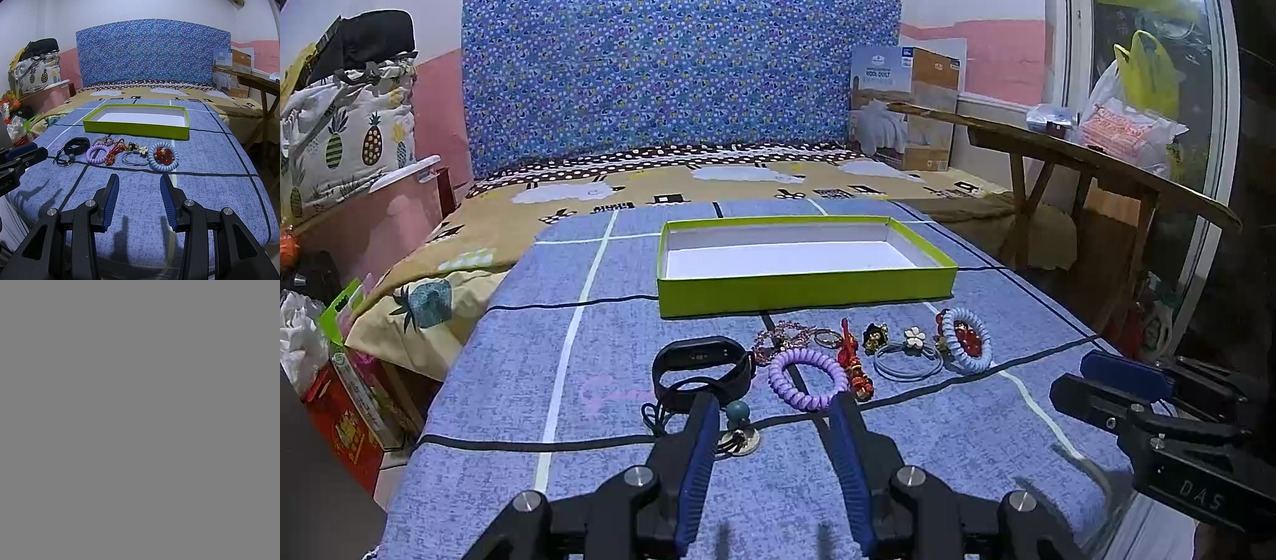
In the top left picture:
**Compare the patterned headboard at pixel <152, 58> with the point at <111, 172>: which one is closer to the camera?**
point at <111, 172>

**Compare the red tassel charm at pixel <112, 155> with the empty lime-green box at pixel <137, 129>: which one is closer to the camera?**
red tassel charm

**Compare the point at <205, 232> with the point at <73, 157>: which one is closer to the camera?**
point at <205, 232>

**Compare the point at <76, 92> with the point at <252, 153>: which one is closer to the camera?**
point at <252, 153>

